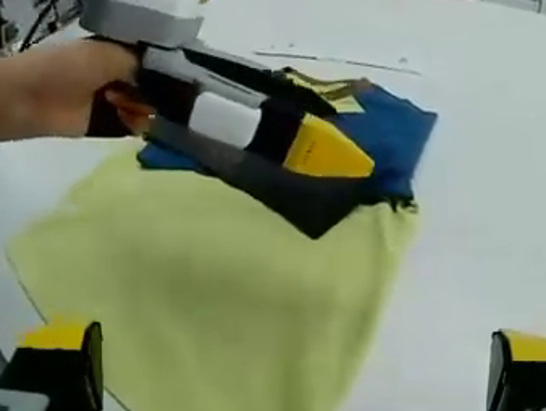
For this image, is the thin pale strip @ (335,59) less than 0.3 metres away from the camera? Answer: no
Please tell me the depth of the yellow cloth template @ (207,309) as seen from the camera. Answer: roughly 0.233 metres
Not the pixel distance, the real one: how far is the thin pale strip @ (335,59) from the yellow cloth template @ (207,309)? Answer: roughly 0.425 metres
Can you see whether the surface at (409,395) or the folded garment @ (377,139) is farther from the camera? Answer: the folded garment @ (377,139)
